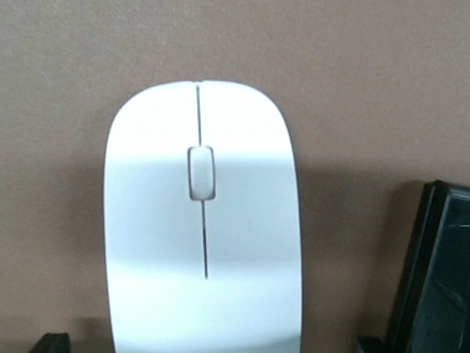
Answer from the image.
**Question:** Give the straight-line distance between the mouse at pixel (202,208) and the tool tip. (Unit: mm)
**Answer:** Straight-line range from the fingertips to the mouse at pixel (202,208): 52 millimetres.

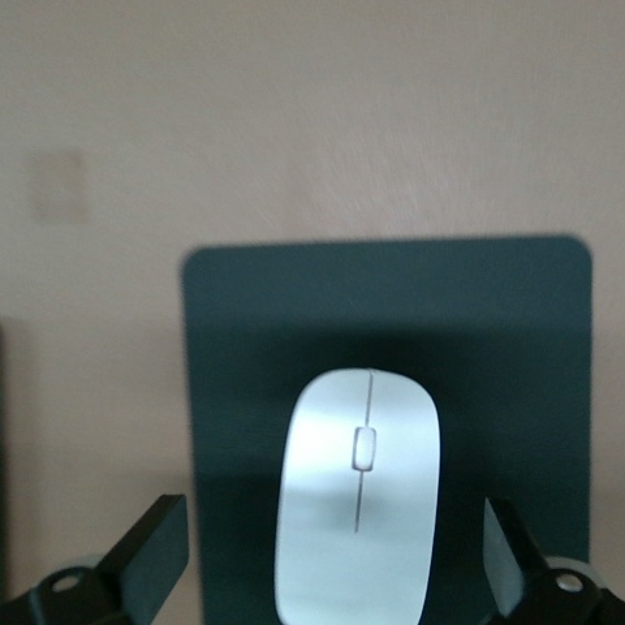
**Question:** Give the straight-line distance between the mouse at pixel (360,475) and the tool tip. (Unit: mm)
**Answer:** Straight-line range from the fingertips to the mouse at pixel (360,475): 19 millimetres.

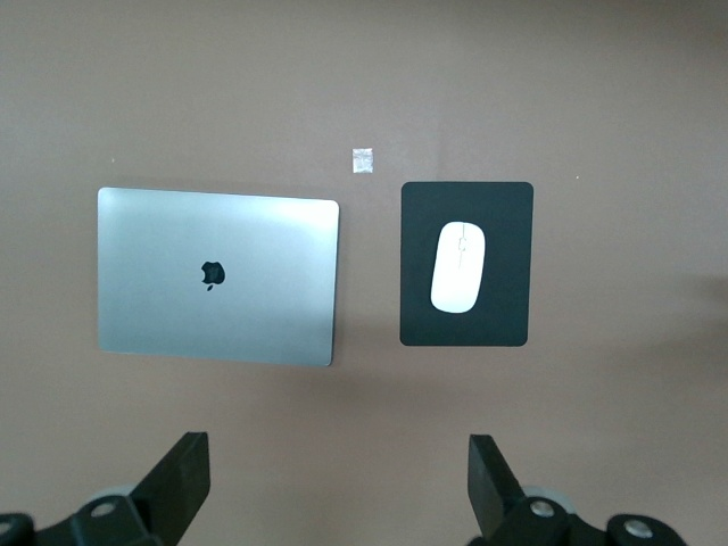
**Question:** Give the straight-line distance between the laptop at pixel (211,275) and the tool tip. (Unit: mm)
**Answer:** Straight-line range from the fingertips to the laptop at pixel (211,275): 438 millimetres.

